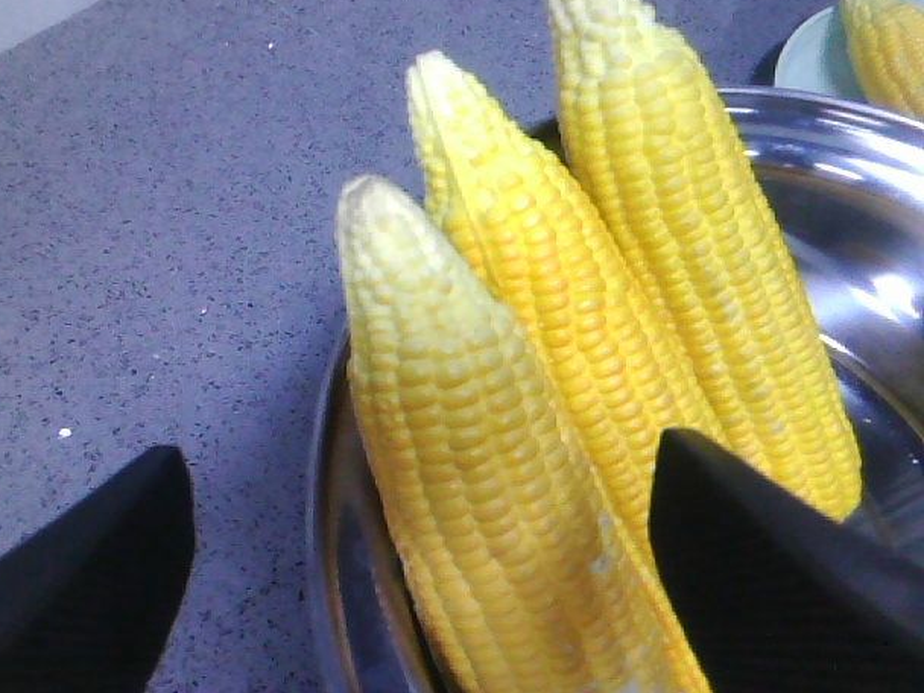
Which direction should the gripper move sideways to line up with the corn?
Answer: right
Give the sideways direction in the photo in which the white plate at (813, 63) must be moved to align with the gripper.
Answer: left
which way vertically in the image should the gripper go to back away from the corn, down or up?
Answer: up
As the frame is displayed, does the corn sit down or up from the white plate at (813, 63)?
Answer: down
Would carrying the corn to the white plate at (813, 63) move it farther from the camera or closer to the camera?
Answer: farther
